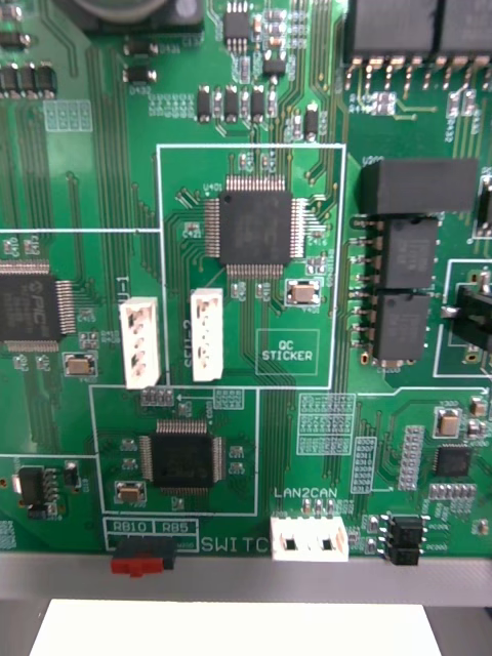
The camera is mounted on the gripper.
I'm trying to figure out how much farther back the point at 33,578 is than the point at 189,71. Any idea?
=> The gap is 2.3cm.
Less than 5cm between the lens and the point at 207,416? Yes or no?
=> No
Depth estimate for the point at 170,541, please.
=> Approximately 7.0cm.
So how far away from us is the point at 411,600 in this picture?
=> Maybe 7.3cm.
